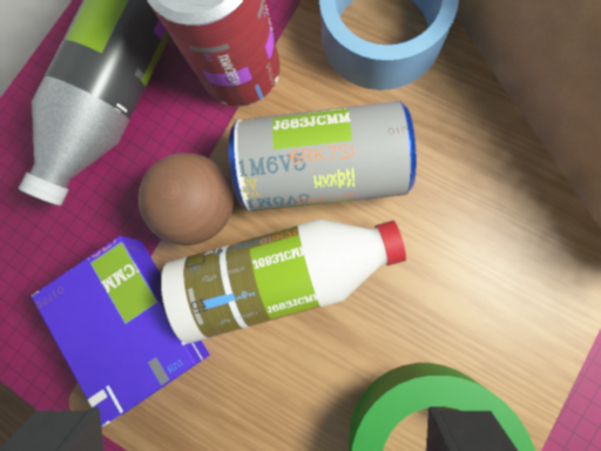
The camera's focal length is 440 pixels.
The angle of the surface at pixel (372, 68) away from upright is 0 degrees.
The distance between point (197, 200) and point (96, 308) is 11 cm.
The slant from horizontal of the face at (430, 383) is 1 degree.
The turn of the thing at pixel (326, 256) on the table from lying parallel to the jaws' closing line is 15 degrees.
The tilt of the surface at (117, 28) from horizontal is 30 degrees.
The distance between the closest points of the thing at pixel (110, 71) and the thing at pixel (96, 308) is 5 cm.
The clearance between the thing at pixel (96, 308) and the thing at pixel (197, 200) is 2 cm.
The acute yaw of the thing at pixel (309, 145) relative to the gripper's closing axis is 5 degrees.
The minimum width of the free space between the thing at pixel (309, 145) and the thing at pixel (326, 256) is 1 cm.
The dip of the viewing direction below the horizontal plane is 81 degrees.
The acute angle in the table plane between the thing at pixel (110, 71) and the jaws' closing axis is 66 degrees.
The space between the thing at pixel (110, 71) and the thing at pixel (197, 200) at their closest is 4 cm.
